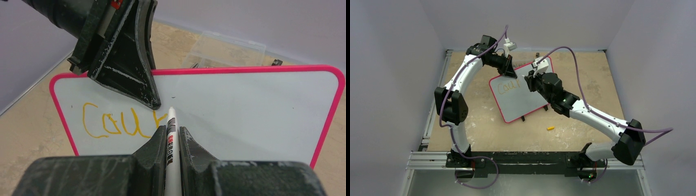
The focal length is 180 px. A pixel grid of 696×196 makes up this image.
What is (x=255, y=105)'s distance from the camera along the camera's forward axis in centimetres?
21.3

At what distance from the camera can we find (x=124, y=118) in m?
0.240

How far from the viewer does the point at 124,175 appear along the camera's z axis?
34 mm

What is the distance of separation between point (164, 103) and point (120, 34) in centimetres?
9.5

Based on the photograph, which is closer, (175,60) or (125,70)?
(125,70)

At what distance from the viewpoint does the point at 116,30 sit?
16.4 centimetres

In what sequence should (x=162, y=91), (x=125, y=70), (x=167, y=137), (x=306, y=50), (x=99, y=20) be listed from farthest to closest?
1. (x=306, y=50)
2. (x=162, y=91)
3. (x=125, y=70)
4. (x=99, y=20)
5. (x=167, y=137)

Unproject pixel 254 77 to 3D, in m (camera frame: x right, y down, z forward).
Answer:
(0.089, -0.026, 0.200)

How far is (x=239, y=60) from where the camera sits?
0.526 metres

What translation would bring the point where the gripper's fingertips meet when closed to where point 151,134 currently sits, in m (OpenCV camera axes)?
(-0.032, 0.021, 0.099)

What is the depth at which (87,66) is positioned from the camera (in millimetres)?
179

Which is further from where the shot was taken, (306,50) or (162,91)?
(306,50)

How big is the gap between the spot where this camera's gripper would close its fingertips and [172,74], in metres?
0.081

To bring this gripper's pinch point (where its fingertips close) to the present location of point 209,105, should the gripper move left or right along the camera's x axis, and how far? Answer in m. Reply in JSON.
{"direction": "right", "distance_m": 0.043}

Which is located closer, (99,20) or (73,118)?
(99,20)

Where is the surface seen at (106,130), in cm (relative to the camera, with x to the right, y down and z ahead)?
(-9.8, 4.3, 25.0)

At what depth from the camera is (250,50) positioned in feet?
1.779

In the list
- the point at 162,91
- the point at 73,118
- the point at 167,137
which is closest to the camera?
the point at 167,137

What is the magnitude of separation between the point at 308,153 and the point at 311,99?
0.251 ft

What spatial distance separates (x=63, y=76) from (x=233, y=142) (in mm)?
235

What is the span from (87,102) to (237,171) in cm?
23.8

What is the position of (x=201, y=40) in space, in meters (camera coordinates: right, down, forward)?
(0.084, -0.199, 0.583)

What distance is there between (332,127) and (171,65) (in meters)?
0.434

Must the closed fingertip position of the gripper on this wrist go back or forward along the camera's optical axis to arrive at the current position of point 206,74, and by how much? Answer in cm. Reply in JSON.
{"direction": "forward", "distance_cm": 5.5}

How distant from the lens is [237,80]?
203 millimetres

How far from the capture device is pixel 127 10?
15.5cm

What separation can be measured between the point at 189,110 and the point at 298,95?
128mm
